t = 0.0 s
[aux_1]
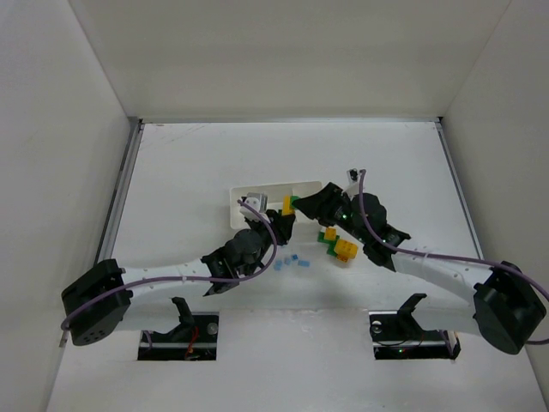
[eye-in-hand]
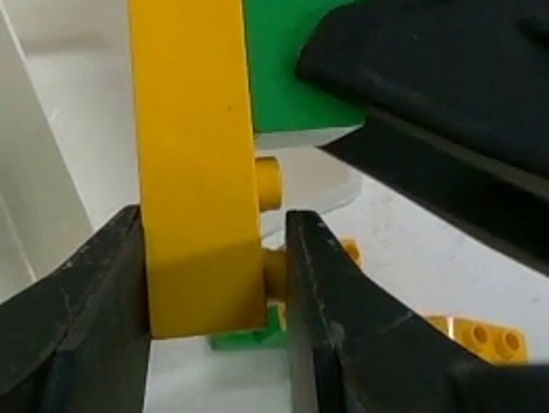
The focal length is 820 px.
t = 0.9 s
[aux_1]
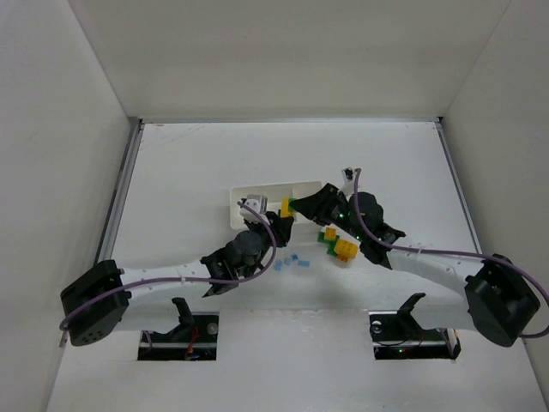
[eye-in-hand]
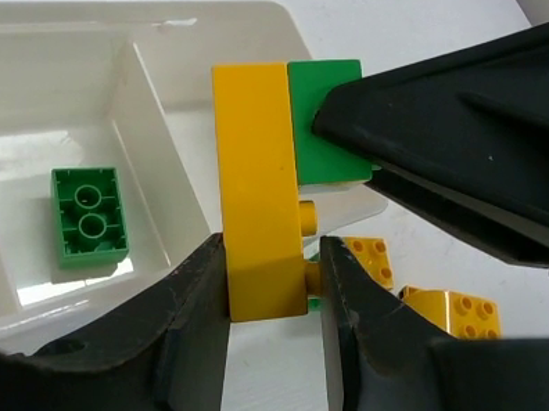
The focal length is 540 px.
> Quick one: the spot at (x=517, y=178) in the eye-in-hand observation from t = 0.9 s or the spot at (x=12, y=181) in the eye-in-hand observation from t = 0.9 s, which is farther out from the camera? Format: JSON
{"answer": "spot at (x=12, y=181) in the eye-in-hand observation from t = 0.9 s"}
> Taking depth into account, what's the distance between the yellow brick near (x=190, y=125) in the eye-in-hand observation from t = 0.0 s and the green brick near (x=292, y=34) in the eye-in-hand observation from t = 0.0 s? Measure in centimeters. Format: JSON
{"answer_cm": 2.4}
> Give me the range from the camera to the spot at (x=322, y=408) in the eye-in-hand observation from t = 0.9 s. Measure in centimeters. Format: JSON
{"answer_cm": 31.4}
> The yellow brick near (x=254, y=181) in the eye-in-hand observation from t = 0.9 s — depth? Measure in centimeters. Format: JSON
{"answer_cm": 13.4}
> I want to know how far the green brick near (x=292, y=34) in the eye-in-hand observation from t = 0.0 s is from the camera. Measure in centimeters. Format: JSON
{"answer_cm": 13.8}
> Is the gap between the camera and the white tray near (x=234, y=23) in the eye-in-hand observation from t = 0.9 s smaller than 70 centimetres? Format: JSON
{"answer": true}
